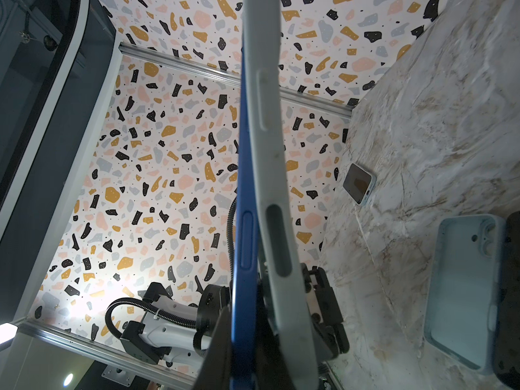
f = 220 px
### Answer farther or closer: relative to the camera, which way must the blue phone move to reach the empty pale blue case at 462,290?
farther

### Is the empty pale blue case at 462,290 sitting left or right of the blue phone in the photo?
right

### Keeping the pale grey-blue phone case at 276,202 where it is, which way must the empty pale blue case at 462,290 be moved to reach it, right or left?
left

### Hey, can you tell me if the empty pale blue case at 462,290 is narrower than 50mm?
no

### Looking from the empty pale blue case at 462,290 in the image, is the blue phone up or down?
up

